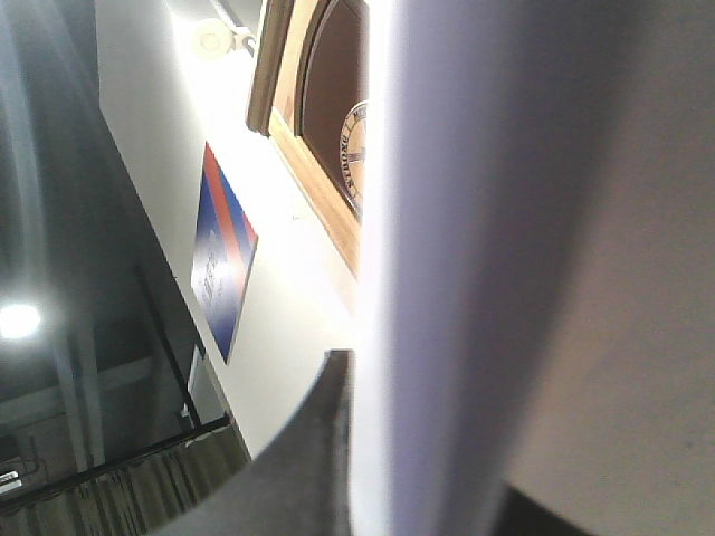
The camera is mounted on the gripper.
I want to know how far point x=542, y=131 is from the camera. In centimetres, please. -> 8.4
What distance is there between point x=408, y=181 and point x=263, y=134 in centimetres? -> 111.2
Compare the depth of point x=434, y=243 and point x=263, y=134. Which is farther? -> point x=263, y=134
Does point x=232, y=495 appear closer to the camera than point x=366, y=475 in this picture? Write 1 for yes and 0 for no. -> 1
How far does the camera sit from point x=485, y=85 in centimetres? -> 6.8
Need depth of point x=408, y=181 from the camera. In centimetres, please. -> 6.6
What's the length of the vector from point x=366, y=475 to point x=232, y=495 in centimetres? -> 3.3
